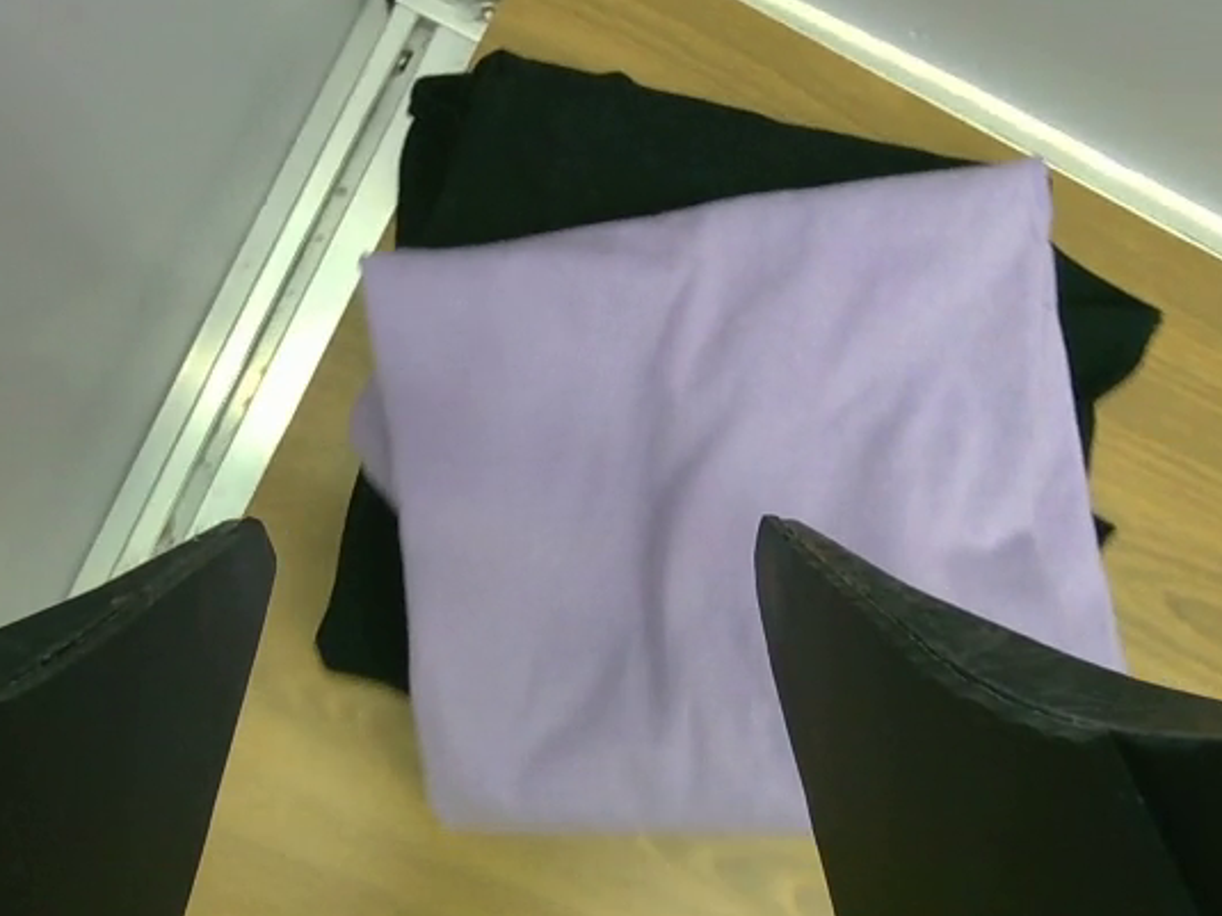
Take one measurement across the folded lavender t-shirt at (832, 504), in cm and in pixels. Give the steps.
True size ≈ 23.6 cm
Edge pixels: (403, 570), (1084, 466)
Size in the image = sqrt((1084 - 403)^2 + (570 - 466)^2) = 689 px
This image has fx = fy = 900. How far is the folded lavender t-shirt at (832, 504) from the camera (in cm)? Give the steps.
Distance = focal length * true size / size in the image = 900 * 23.6 / 689 = 30.8 cm
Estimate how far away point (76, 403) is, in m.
0.275
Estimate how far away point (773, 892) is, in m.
0.349
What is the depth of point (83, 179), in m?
0.224
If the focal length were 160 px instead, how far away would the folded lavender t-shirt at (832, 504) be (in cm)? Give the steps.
Distance = focal length * true size / size in the image = 160 * 23.6 / 689 = 5.5 cm
